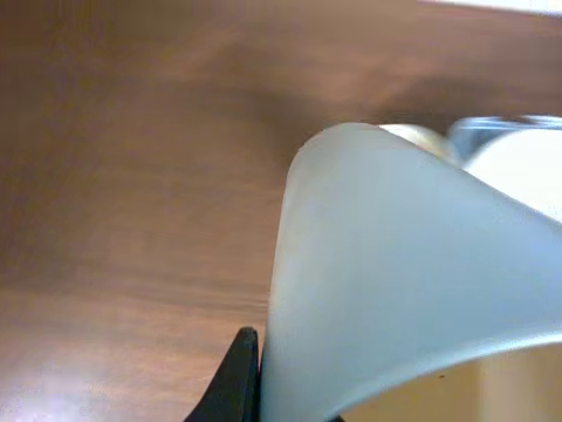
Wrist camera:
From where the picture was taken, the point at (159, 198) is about 17.4 in away.
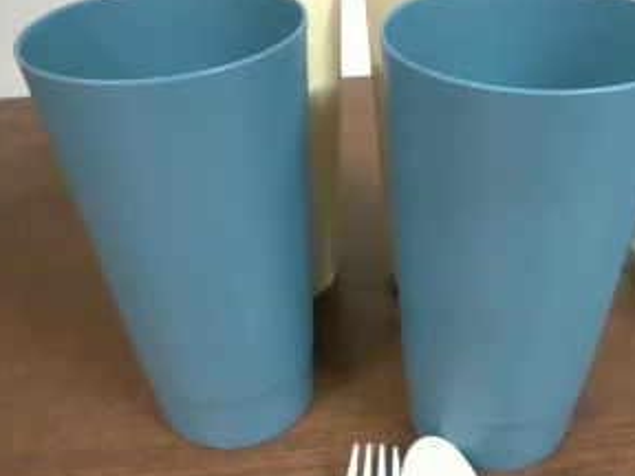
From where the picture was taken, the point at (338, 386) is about 12.8 in away.
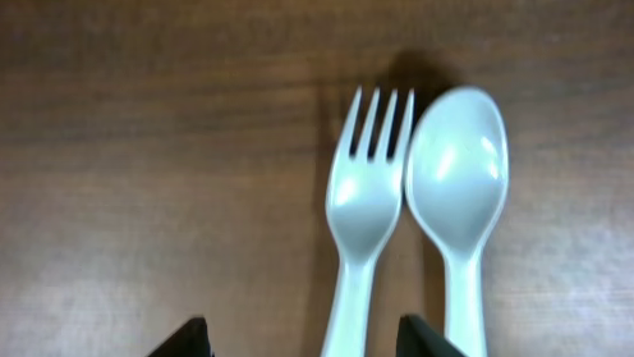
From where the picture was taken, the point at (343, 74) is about 5.2 in away.
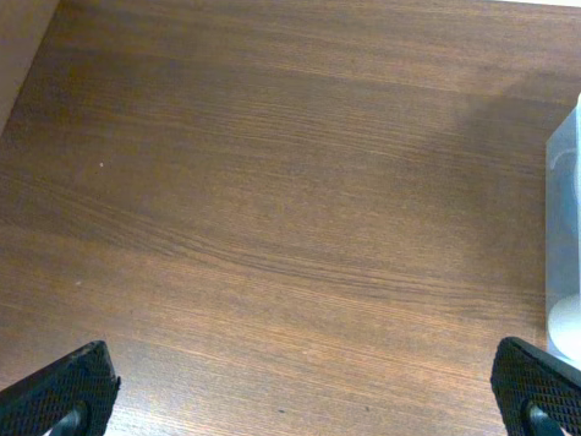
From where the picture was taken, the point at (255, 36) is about 22.1 in away.
